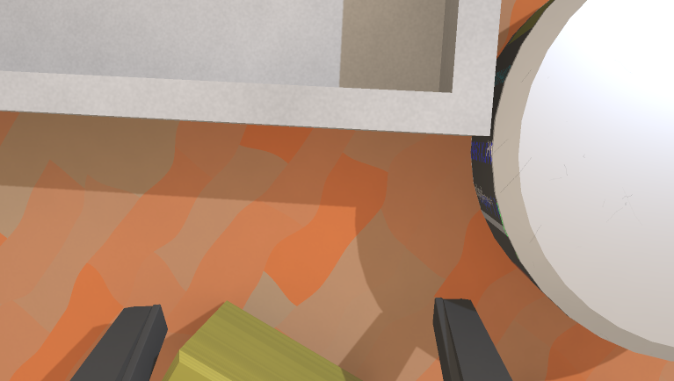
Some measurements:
Query: From this vantage point, how far off is the can at pixel (615, 164) (inches)? No need to be exact.
Result: approximately 4 inches
Query: I'd like the distance from the camera to the spot at pixel (196, 190). Answer in inches. No need to be exact.
Result: approximately 6 inches
Query: Looking at this photo, what's the depth of the spot at pixel (345, 303) (inches)? No need to be exact.
Result: approximately 6 inches
Query: The spot at pixel (417, 124) — depth (inches)? No need to be exact.
Result: approximately 4 inches
